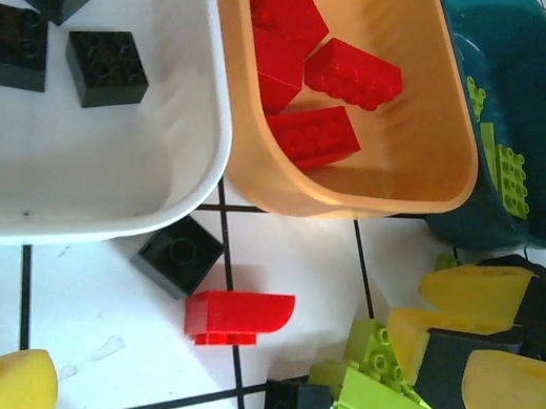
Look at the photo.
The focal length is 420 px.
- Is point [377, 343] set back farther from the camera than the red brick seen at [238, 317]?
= yes
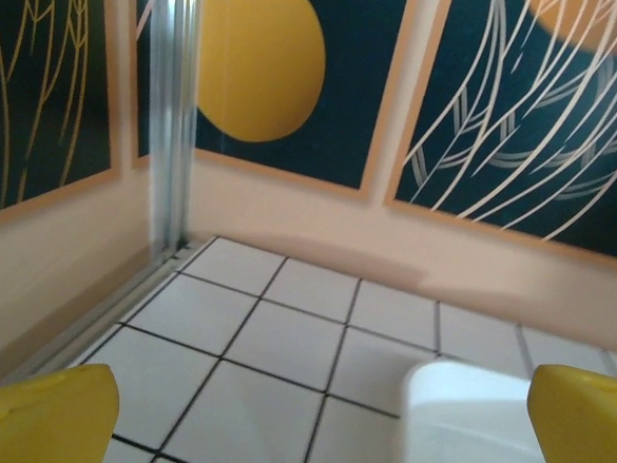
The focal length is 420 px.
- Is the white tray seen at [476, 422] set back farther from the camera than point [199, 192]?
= no
